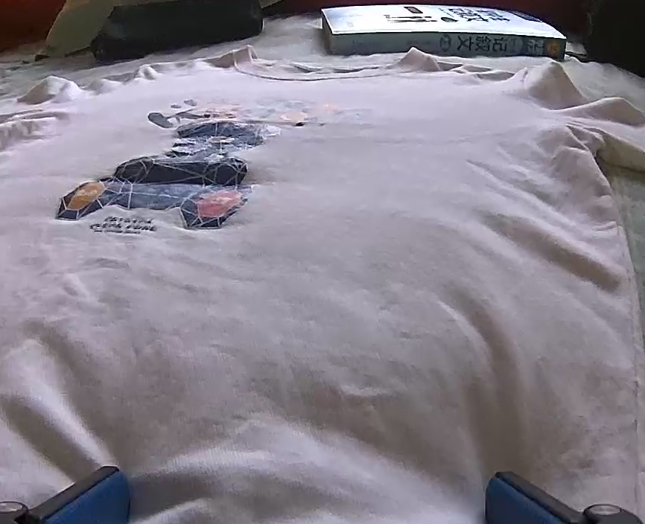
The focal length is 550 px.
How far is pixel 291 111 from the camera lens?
35.5 centimetres

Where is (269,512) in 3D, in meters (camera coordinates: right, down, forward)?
(-0.013, 0.062, 0.128)

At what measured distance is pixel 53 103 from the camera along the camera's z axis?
0.46 m

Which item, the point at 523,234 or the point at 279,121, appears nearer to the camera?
the point at 523,234

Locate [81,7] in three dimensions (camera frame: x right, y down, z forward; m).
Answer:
(-0.352, -0.396, 0.717)

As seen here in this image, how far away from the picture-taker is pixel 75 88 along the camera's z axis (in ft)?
1.61

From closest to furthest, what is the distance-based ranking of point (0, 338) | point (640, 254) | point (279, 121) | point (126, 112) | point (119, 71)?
point (0, 338) < point (640, 254) < point (279, 121) < point (126, 112) < point (119, 71)

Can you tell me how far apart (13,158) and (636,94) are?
1.755ft

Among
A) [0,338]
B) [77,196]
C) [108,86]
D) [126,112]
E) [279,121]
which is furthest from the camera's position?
[108,86]

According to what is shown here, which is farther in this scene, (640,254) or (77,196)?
(77,196)

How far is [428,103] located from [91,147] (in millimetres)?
221

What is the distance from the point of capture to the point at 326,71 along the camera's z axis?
46.9 centimetres

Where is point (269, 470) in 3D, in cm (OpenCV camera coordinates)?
(-1.4, 5.4, 13.7)

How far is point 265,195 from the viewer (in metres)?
0.26

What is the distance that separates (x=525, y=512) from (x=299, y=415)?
71 mm

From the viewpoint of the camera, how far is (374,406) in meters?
0.15

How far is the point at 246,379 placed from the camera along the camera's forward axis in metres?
0.16

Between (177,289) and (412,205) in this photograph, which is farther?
(412,205)

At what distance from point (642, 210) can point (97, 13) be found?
2.446 feet

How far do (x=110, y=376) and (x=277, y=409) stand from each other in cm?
5.5

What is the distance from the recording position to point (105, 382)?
0.531 ft

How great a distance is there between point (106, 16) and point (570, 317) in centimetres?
75.4

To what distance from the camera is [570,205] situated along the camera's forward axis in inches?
9.50
